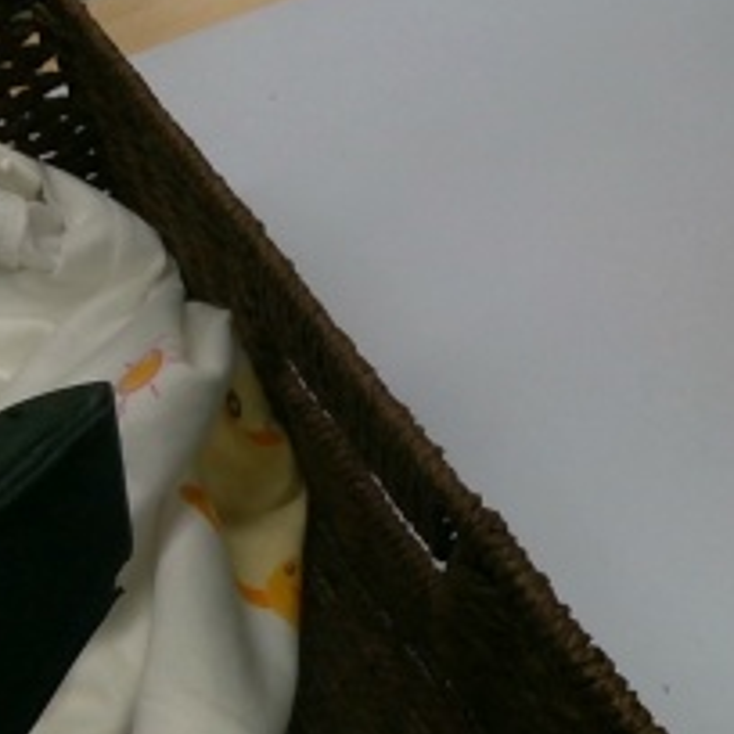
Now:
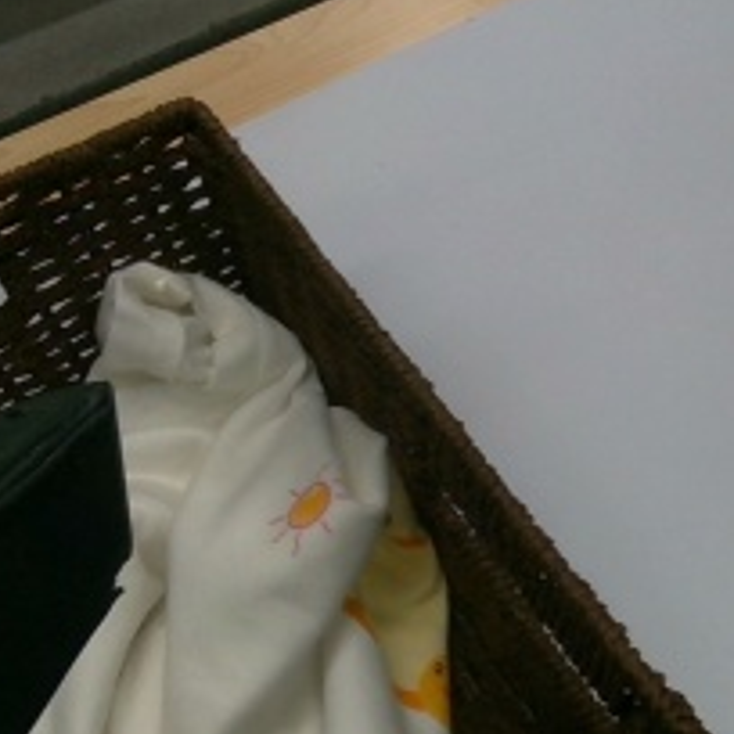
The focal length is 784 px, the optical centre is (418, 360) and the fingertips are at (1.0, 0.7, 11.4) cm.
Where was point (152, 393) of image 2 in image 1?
out of view
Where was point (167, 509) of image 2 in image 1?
out of view
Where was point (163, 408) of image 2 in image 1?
[9, 301]
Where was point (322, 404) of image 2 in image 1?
[177, 297]
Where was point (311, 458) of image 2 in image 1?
[151, 333]
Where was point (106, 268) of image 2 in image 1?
out of view
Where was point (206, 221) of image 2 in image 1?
[66, 113]
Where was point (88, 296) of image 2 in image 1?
out of view
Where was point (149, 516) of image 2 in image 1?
out of view
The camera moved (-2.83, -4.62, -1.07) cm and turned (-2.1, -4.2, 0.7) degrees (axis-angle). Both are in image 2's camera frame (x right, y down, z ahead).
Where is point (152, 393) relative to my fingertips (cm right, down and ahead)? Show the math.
Same point in image 1: out of view, so can't triangulate
Estimated depth ≈ 28.2 cm
Right of the camera = (x - centre x) · depth / focal length = (152 - 418) · 28.2 / 784 = -9.6 cm
Down from the camera = (y - centre y) · depth / focal length = (393 - 360) · 28.2 / 784 = 1.2 cm
Offset = (right, down, depth) - fingertips = (-9.6, 1.2, 28.2) - (1.0, 0.7, 11.4) = (-10.6, 0.5, 16.8) cm
Would the fingertips close on that exact spot? no
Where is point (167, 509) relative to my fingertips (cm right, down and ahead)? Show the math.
Same point in image 1: out of view, so can't triangulate
Estimated depth ≈ 25.2 cm
Right of the camera = (x - centre x) · depth / focal length = (167 - 418) · 25.2 / 784 = -8.1 cm
Down from the camera = (y - centre y) · depth / focal length = (509 - 360) · 25.2 / 784 = 4.8 cm
Offset = (right, down, depth) - fingertips = (-8.1, 4.8, 25.2) - (1.0, 0.7, 11.4) = (-9.1, 4.1, 13.8) cm
Would the fingertips close on that exact spot? no
